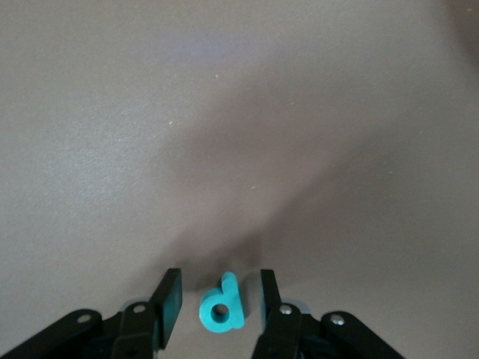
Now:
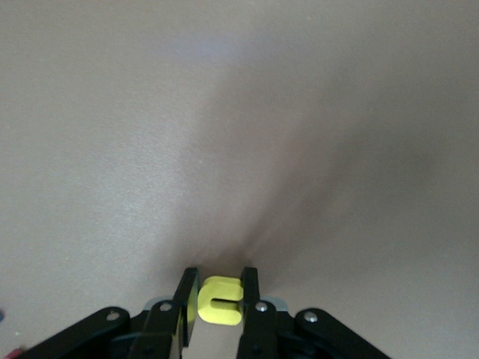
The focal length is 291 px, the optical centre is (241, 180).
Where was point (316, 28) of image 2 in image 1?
[256, 195]
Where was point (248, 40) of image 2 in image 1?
[193, 184]
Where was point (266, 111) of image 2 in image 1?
[188, 249]
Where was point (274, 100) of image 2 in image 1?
[198, 242]
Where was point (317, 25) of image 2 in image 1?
[258, 194]
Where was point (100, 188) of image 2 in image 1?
[10, 262]
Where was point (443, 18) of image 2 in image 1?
[362, 226]
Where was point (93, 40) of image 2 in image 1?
[47, 129]
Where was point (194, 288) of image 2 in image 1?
on the gripper
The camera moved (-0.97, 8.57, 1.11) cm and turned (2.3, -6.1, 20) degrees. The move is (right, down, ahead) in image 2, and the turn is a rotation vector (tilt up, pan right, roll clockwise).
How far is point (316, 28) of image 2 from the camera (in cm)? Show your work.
Same point in image 1: (256, 195)
Lens distortion: small
Without the rotation = (256, 195) rotated by (-2.3, 6.1, -20) degrees = (293, 195)
Shift in y = 195 - 28 = 167 px
Pixels from centre = 195 - 180 = 15 px
Depth = (focal length * move down - pixels from centre * move ahead) / shift = (291 * 8.57 - 15 * 1.11) / 167 = (2493.87 - 16.65) / 167 = 2477.22 / 167 = 14.8 cm
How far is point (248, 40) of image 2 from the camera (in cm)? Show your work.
Same point in image 1: (193, 184)
Lens distortion: small
Without the rotation = (193, 184) rotated by (-2.3, 6.1, -20) degrees = (230, 206)
Shift in y = 206 - 40 = 166 px
Pixels from centre = 206 - 180 = 26 px
Depth = (focal length * move down - pixels from centre * move ahead) / shift = (291 * 8.57 - 26 * 1.11) / 166 = (2493.87 - 28.86) / 166 = 2465.01 / 166 = 14.8 cm
